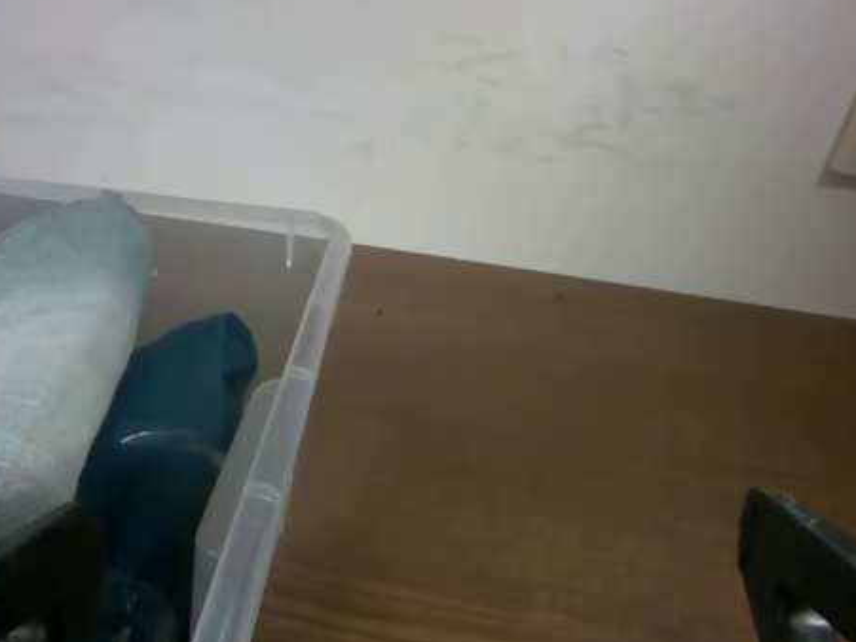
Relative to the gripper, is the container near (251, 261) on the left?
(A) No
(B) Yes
(B) Yes
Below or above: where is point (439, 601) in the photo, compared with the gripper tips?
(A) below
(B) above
(A) below
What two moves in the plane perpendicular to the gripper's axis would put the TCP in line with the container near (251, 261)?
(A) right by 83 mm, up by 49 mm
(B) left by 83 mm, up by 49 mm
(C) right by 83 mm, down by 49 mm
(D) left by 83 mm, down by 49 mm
(D) left by 83 mm, down by 49 mm
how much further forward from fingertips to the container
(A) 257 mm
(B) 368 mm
(A) 257 mm
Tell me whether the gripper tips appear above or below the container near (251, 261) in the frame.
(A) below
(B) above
(A) below
